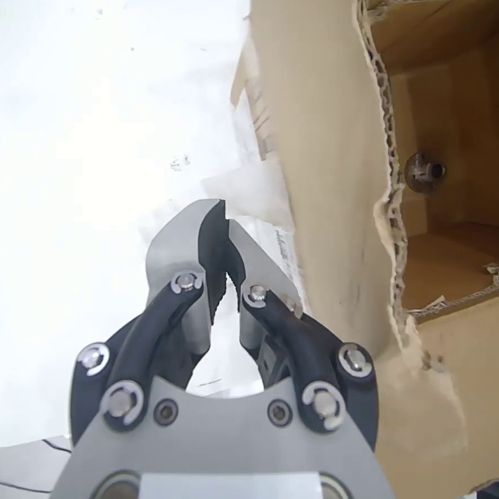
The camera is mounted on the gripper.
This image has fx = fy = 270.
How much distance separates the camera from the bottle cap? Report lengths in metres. 0.333
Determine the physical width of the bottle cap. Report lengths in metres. 0.048
